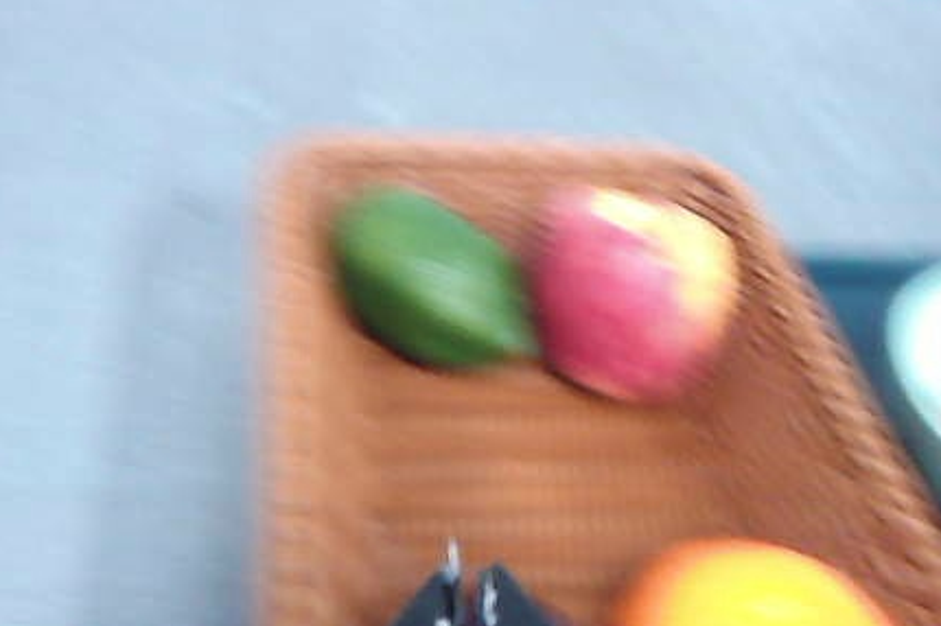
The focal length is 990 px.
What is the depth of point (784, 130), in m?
0.578
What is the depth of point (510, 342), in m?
0.367
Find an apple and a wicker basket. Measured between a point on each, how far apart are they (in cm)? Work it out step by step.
Apple: pixel (633, 274), depth ≈ 34.5 cm
Wicker basket: pixel (390, 458), depth ≈ 35.9 cm
Gap across the image ≈ 10.8 cm
Depth gap = 35.9 − 34.5 = 1.4 cm
Straight-line distance = √(gap across the image² + depth gap²) = √(10.8² + 1.4²) = 10.9 cm
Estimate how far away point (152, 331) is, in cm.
40.5
